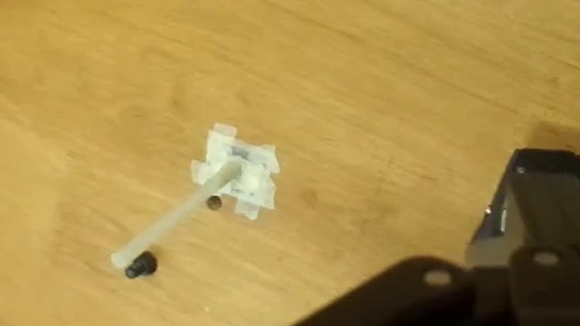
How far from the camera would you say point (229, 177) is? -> 41.0 cm
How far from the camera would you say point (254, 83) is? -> 40.4 cm
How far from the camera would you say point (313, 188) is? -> 40.8 cm
